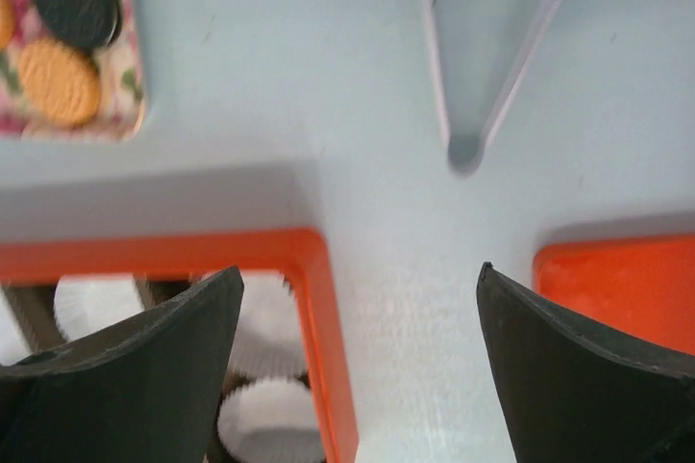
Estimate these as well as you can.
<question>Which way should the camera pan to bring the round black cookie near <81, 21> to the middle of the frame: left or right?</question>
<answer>Left.</answer>
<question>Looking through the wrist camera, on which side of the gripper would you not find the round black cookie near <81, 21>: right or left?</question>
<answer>Right.</answer>
